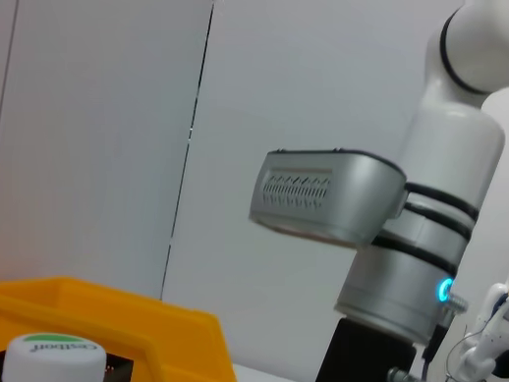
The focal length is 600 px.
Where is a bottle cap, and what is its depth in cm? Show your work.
Position in the image: (53, 372)
Edges: (4, 366), (102, 381)
Size in pixels = √((102 - 4)² + (381 - 366)²) = 99 px
Real size ≈ 3.1 cm
Depth = focal length · real size / size in pixels = 600 · 3.1 / 99 = 18.8 cm
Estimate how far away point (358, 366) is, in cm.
38.7
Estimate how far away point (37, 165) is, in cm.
62.9
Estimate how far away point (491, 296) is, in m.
2.134
